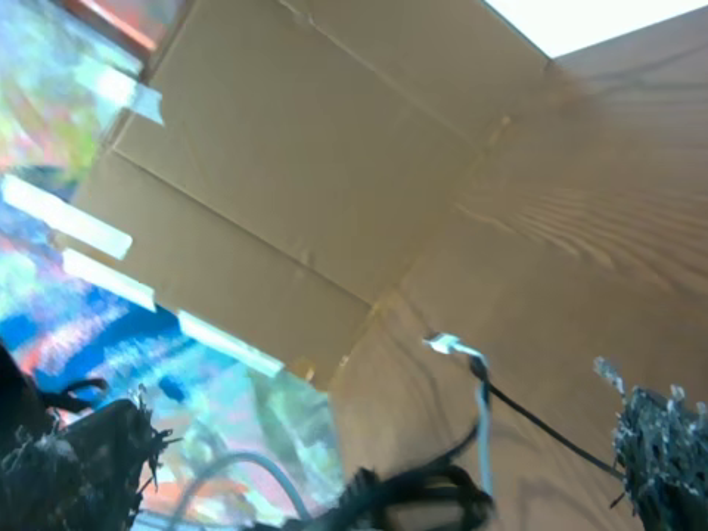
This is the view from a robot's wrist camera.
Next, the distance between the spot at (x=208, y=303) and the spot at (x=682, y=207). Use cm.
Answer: ~79.9 centimetres
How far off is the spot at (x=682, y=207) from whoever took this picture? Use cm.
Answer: 43.1 centimetres, roughly.
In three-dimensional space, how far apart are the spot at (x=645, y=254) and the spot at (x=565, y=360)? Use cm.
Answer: ~12.5 centimetres
